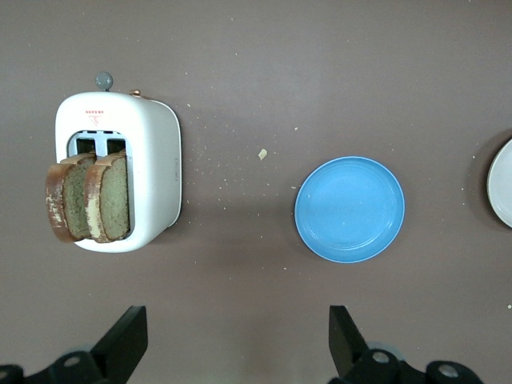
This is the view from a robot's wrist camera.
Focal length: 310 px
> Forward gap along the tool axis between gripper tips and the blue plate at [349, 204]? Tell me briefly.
Around 41.2 centimeters to go.
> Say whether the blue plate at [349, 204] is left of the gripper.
Nope
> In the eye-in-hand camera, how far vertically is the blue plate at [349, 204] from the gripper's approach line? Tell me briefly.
Looks like 1.0 centimeters up.
